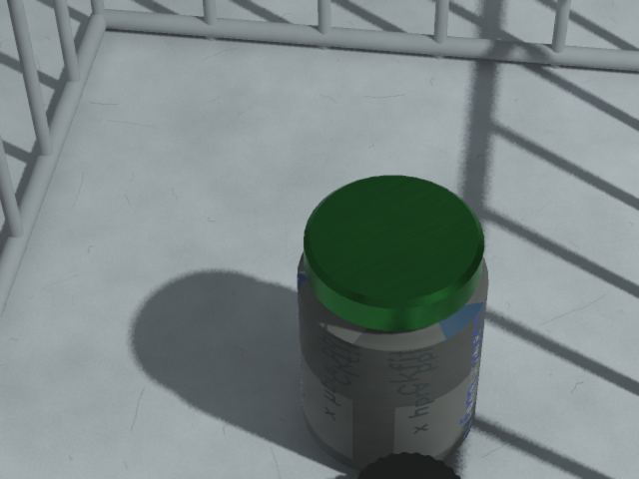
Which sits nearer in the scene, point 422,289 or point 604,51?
point 422,289

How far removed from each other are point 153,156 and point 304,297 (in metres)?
0.180

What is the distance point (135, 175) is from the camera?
0.649 m

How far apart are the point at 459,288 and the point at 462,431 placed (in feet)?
0.268

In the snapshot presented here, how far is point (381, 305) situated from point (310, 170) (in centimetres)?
18.5

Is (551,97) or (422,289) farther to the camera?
(551,97)

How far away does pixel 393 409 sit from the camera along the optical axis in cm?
50.8

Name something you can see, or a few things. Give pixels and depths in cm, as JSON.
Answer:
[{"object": "jar", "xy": [390, 319], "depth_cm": 47.7}]

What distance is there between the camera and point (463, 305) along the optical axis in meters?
0.487

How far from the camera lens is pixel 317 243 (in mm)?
489

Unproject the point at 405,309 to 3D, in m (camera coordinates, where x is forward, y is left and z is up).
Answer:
(0.473, -0.027, -0.022)

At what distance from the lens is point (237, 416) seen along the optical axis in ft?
1.847

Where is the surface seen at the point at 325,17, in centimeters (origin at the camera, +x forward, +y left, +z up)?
(68.7, -0.3, 10.1)

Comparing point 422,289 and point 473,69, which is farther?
point 473,69

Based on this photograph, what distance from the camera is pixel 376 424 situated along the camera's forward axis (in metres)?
0.515

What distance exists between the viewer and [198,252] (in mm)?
618

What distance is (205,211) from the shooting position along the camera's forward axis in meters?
0.634

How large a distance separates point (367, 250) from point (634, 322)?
0.152 metres
